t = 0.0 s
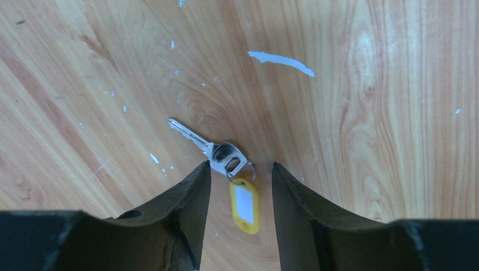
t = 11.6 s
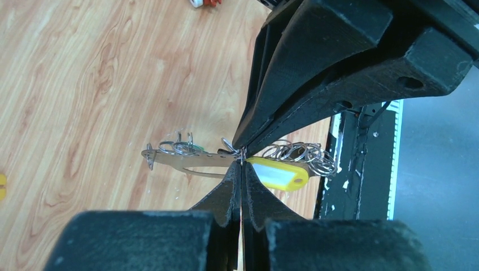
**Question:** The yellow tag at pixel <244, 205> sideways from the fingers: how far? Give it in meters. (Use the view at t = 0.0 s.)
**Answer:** Right by 0.002 m

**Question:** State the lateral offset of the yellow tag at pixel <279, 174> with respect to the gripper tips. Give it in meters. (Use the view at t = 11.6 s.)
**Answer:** Right by 0.024 m

